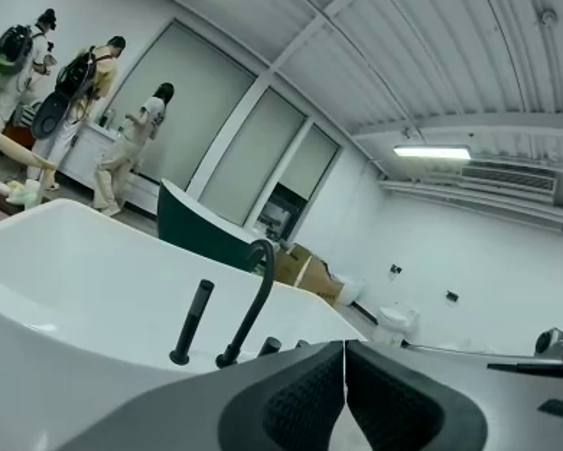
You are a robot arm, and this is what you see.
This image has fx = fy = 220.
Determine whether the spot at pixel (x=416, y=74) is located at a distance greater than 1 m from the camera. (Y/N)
Y

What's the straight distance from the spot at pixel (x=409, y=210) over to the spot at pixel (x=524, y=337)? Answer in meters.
2.95

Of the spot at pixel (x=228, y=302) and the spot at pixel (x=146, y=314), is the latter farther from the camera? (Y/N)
N

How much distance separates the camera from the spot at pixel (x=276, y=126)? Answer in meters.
3.51

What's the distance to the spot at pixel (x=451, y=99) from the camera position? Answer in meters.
1.72

